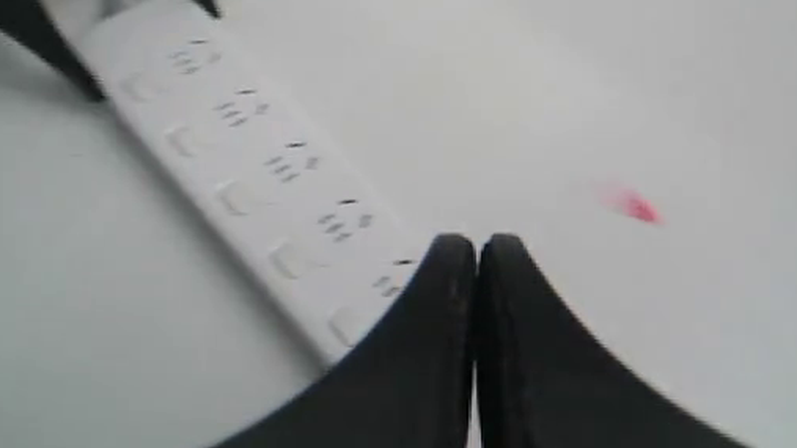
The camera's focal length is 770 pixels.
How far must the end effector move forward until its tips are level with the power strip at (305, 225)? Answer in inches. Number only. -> 9.3
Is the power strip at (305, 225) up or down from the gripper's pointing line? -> down
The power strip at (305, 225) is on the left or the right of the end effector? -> left
